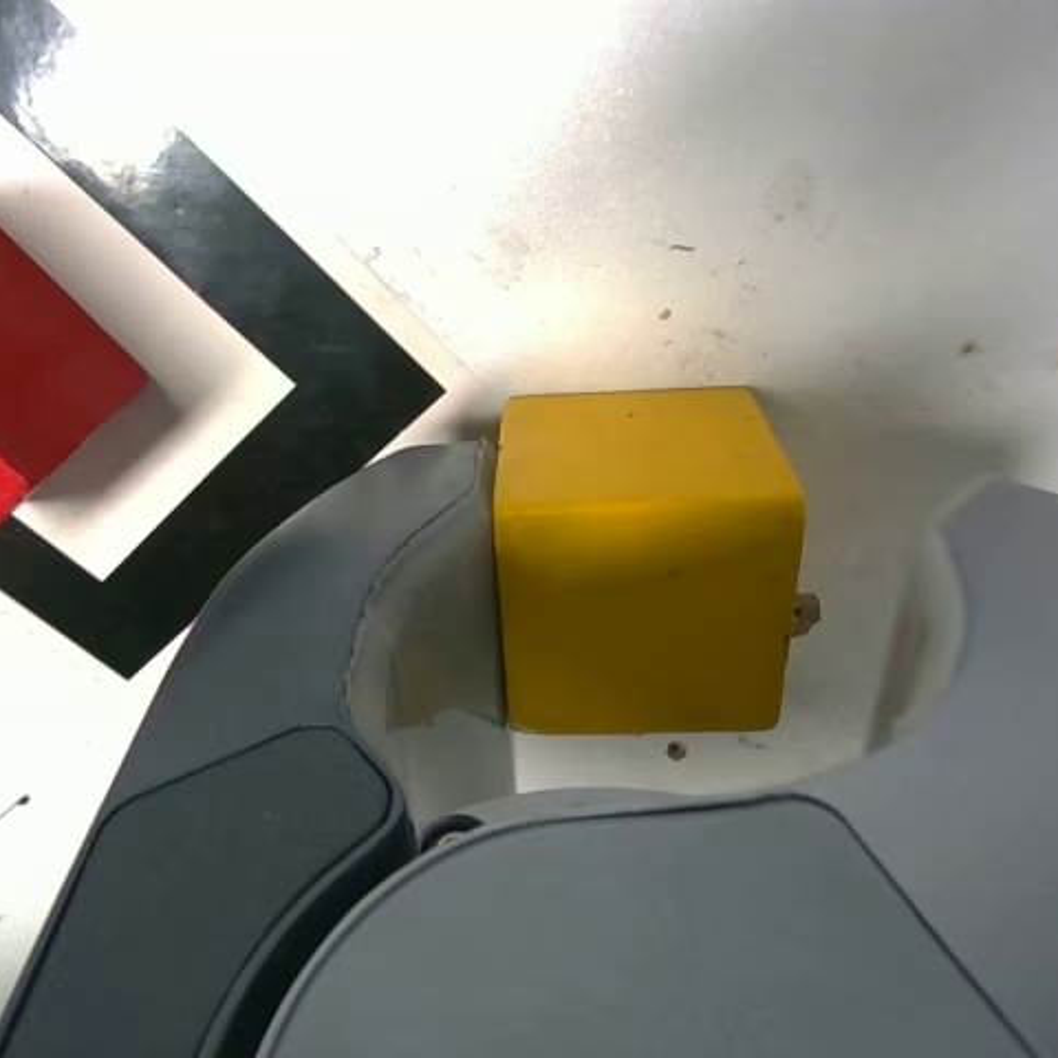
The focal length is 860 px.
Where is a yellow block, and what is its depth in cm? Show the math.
Pixel: (651, 508)
Edges: (498, 564), (797, 558)
Size in pixels = √((797 - 498)² + (564 - 558)²) = 299 px
Actual size ≈ 3.7 cm
Depth = focal length × actual size / size in pixels = 860 × 3.7 / 299 = 10.6 cm
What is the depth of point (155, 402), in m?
0.149
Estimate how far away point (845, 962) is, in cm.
5.1
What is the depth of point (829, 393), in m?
0.141
